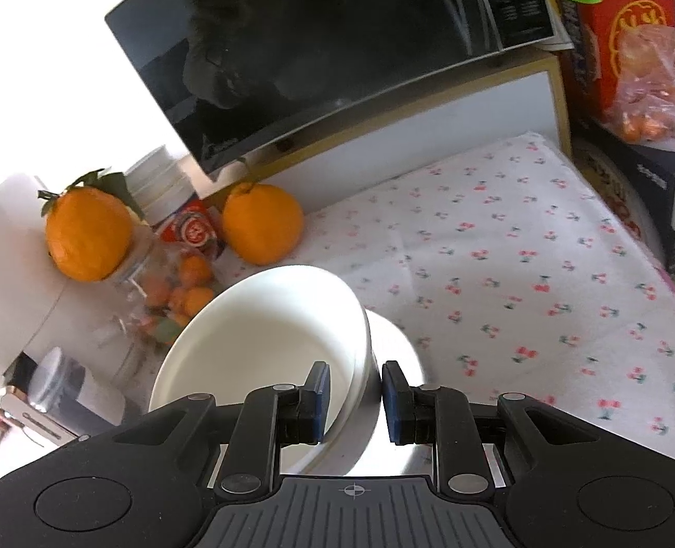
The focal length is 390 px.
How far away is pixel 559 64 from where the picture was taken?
0.551m

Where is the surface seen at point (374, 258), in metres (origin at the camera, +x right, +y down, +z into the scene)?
(0.036, -0.015, 0.384)

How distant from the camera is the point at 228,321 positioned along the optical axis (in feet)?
0.577

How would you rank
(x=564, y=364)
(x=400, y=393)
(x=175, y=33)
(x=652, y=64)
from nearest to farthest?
(x=400, y=393)
(x=564, y=364)
(x=175, y=33)
(x=652, y=64)

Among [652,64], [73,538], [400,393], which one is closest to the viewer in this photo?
[73,538]

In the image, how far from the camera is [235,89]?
0.365m

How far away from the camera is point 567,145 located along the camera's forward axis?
45.6cm

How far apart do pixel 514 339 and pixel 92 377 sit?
15.43 inches

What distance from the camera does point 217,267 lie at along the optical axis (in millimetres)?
487

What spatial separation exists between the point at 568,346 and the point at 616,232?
0.120m

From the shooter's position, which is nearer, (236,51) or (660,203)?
(236,51)

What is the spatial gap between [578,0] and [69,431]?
0.780 meters

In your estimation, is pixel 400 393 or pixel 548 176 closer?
pixel 400 393

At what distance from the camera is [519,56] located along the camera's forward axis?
399 mm

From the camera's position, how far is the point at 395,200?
436 millimetres

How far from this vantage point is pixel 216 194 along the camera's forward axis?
496 mm

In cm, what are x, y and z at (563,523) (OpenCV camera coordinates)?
(3.3, 3.7, 4.1)

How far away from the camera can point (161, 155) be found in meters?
0.418

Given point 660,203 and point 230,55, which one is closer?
point 230,55

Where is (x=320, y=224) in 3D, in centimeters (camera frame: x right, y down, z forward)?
(-2.0, -6.1, 46.9)

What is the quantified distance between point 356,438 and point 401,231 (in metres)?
0.299

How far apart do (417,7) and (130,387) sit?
53.3cm

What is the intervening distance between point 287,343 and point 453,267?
0.201m
